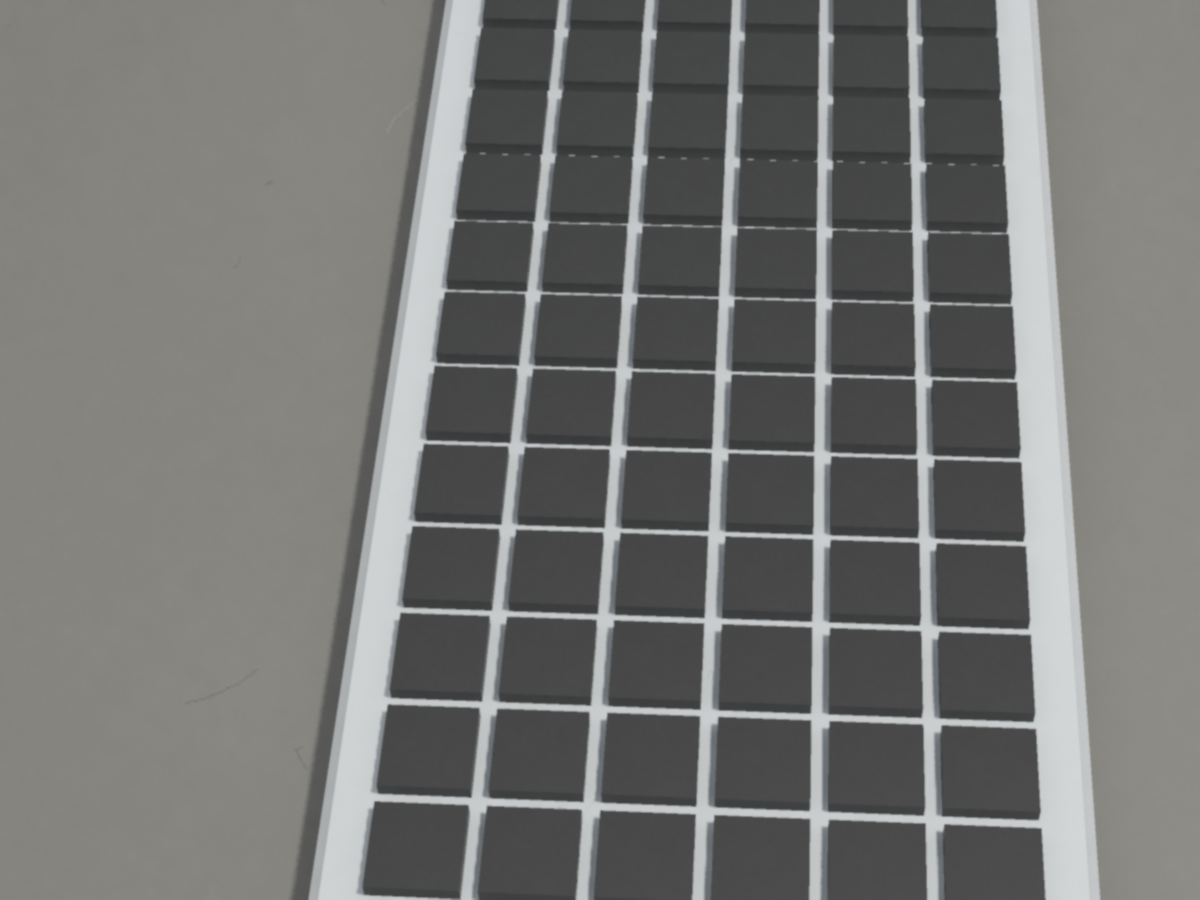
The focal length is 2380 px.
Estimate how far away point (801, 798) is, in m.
0.397
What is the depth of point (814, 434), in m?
0.444
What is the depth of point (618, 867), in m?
0.391
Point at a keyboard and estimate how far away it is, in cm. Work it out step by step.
Position in the image: (721, 471)
Edge pixels: (377, 450), (1067, 450)
Apparent size = 1067 - 377 = 690 px
Real size ≈ 12.9 cm
Distance from the camera = focal length × real size / apparent size = 2380 × 12.9 / 690 = 44.5 cm
